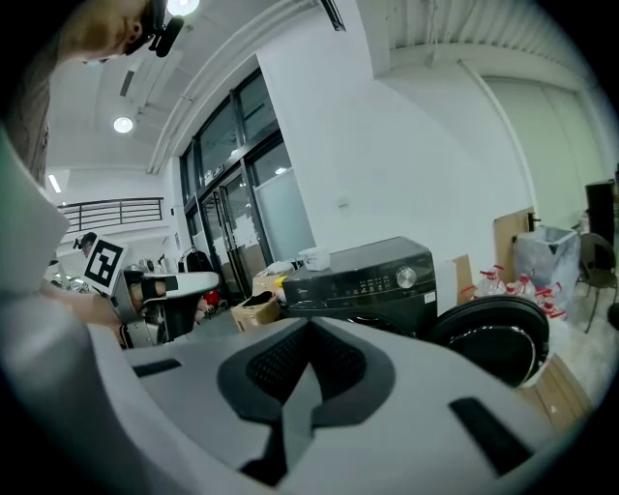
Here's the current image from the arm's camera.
Query: In terms of depth, which comes first from the camera: the surface at [260, 208] or the surface at [373, 144]?
Result: The surface at [373, 144].
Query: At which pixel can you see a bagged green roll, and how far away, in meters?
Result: Bagged green roll not found.
Query: In three-dimensional space, how far apart are the surface at [290, 233] and the surface at [380, 314]?
Result: About 1.63 meters.
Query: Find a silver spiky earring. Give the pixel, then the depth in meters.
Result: Can't see any silver spiky earring.
